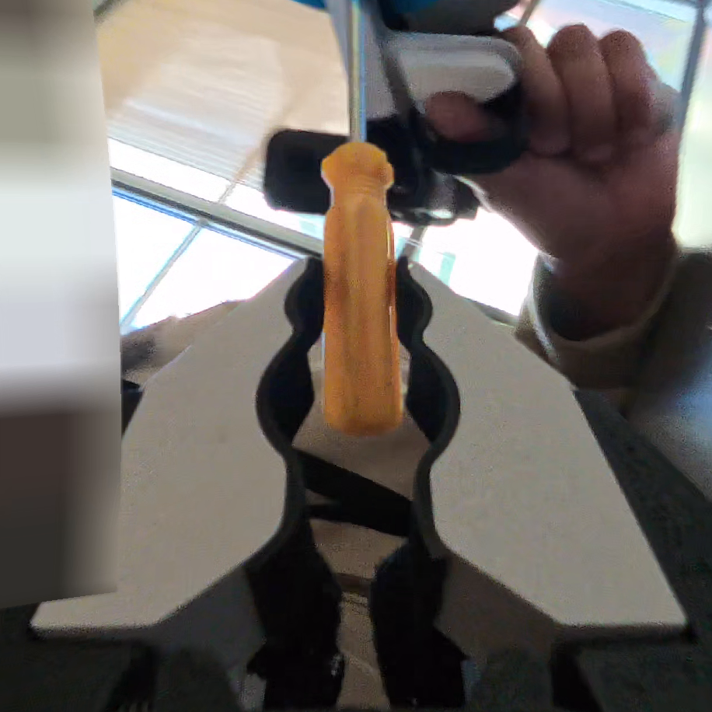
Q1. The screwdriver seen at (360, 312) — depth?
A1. About 135 mm

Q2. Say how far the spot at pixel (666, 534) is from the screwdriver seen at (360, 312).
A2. About 77 mm

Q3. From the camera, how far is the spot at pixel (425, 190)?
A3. About 263 mm

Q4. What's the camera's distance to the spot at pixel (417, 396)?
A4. About 107 mm

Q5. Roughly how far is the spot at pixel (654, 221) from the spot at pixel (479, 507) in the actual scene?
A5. About 248 mm

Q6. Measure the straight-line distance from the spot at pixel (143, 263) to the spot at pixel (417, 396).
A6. About 2428 mm

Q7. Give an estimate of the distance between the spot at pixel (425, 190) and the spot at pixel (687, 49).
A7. About 4129 mm

